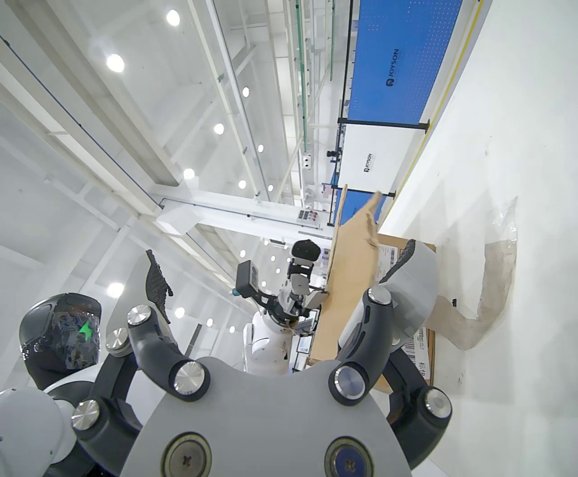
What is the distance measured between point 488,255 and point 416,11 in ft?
9.444

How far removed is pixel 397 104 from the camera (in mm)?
2642

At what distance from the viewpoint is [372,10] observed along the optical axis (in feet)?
6.420

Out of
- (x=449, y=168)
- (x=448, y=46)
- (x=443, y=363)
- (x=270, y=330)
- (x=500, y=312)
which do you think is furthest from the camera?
(x=448, y=46)

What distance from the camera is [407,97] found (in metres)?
2.527

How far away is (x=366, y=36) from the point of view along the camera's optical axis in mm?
2166

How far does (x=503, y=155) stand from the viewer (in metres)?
0.220

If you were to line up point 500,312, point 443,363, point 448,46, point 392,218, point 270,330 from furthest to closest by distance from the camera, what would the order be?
1. point 448,46
2. point 392,218
3. point 270,330
4. point 443,363
5. point 500,312

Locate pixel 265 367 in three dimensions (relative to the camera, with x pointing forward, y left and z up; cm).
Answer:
(47.4, 2.3, -30.2)

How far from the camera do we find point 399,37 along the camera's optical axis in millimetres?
2057

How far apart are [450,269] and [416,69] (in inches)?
117.81

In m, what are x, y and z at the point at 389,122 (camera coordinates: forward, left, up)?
(2.868, -1.564, 1.485)

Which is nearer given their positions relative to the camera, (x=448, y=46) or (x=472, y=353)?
(x=472, y=353)

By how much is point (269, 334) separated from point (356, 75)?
10.249 ft

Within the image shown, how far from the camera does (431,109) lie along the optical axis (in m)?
2.509

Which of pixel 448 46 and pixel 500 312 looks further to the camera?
pixel 448 46

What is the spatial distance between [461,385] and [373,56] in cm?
311.4

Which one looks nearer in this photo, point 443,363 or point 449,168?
point 443,363

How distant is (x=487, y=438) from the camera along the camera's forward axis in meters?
0.150

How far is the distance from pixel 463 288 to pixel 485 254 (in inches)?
2.03

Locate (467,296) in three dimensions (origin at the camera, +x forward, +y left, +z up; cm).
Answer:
(23.9, -22.7, -7.8)

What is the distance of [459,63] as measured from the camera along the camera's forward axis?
178.4cm

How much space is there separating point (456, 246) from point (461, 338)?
124mm
